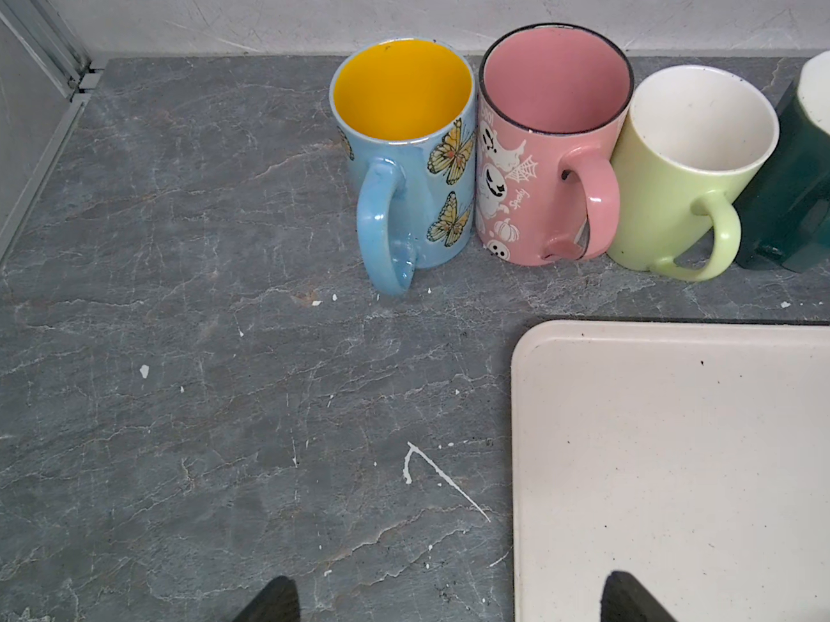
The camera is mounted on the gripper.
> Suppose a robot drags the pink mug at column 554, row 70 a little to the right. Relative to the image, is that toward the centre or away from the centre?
away from the centre
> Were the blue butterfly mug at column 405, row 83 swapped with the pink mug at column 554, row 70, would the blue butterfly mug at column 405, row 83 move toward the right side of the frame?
yes
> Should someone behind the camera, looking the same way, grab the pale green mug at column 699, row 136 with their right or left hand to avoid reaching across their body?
right
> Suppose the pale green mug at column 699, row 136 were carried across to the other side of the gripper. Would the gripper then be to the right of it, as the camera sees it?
yes
